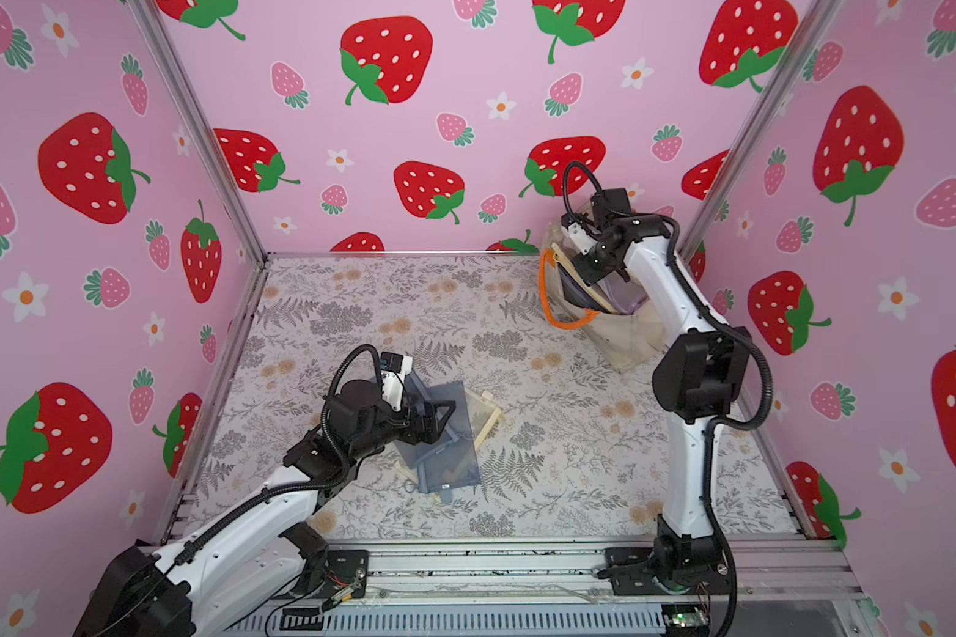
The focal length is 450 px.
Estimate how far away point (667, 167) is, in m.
1.067
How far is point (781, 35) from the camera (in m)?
0.849
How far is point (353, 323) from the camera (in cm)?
109.2
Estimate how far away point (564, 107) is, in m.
0.959
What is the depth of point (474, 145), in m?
1.025
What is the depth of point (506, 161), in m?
1.070
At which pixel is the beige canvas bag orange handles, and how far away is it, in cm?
(639, 337), 91.3 cm
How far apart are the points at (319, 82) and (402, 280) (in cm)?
49.9
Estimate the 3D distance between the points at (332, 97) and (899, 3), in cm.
97.0
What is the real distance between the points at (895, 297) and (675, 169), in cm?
51.9
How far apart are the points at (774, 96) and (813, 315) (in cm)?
44.8
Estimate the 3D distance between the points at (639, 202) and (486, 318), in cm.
49.8
